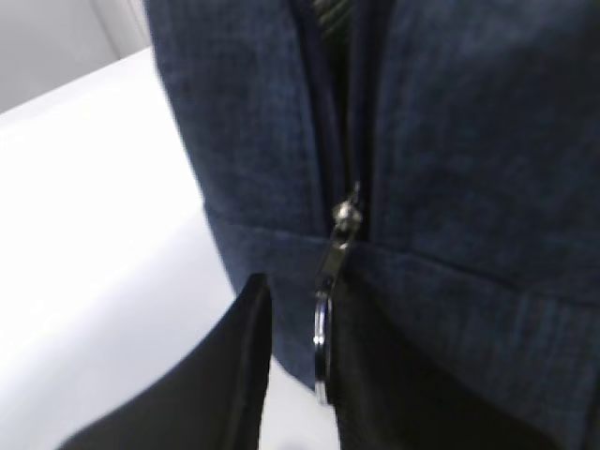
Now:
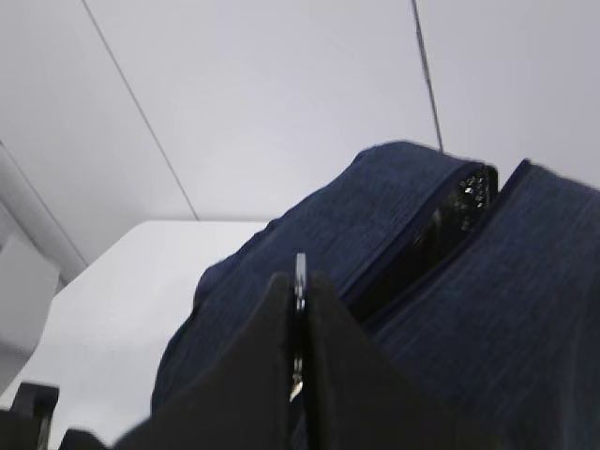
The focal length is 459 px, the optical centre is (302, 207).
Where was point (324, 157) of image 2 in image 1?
out of view
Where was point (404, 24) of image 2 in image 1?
out of view
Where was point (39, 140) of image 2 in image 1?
out of view
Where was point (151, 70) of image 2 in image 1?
out of view
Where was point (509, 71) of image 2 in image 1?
out of view
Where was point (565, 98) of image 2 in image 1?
out of view
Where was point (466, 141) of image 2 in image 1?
out of view
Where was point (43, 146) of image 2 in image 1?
out of view
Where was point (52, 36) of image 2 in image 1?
out of view
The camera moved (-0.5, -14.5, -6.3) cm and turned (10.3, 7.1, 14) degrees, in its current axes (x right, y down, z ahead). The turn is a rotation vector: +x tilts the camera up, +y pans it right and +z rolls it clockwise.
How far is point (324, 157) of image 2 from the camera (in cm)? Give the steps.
Same point in image 1: out of view, so can't triangulate
Estimated depth ≈ 57.3 cm
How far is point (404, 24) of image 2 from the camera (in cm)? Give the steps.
Same point in image 1: out of view, so can't triangulate
Estimated depth ≈ 43.3 cm
